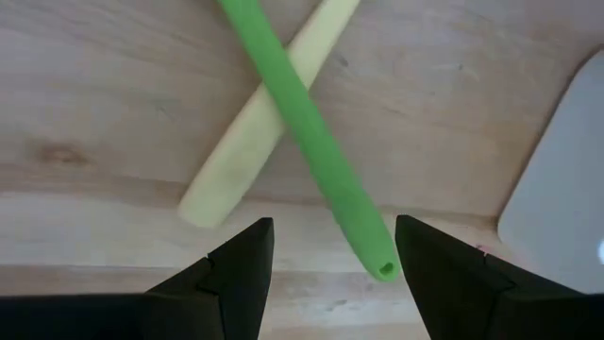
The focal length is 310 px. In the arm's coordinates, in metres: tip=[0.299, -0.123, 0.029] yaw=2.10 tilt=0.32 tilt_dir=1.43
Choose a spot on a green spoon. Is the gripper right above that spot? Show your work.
Green spoon: at (357, 216)
Where the gripper would land: (322, 205)
Error right in the image ≈ 0.012 m
Error up in the image ≈ -0.003 m
Image right, in the arm's axes = (cos(yaw), sin(yaw)) = (cos(2.10), sin(2.10)) = (-0.505, 0.863)
Image up, in the arm's axes = (-sin(yaw), cos(yaw)) = (-0.863, -0.505)
Move = error right × image right + error up × image up = 0.012 × (-0.505, 0.863) + (-0.003) × (-0.863, -0.505) = (-0.003, 0.012) m
Target = tip + move = (0.299, -0.123) + (-0.003, 0.012) = (0.296, -0.111) m
Length of the move = √((-0.003)² + 0.012²) = 0.012 m
Lined up (within 0.02 m)? 0.012 < 0.02, so yes
